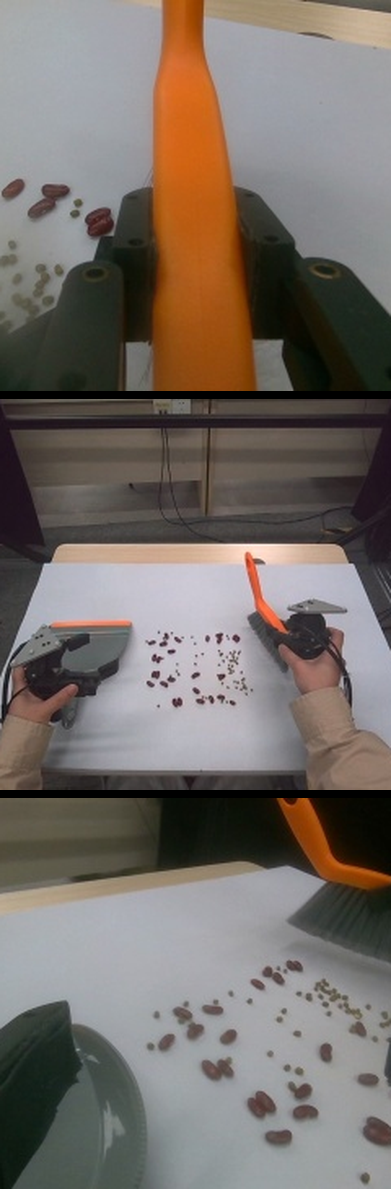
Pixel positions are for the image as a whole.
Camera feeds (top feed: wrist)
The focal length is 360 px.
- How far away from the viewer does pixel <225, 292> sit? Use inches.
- Approximately 3.0 in
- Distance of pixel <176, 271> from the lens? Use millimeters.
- Approximately 77 mm
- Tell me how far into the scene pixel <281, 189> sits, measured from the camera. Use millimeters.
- Approximately 211 mm
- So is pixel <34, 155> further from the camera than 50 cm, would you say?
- No
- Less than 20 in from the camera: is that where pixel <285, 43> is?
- Yes
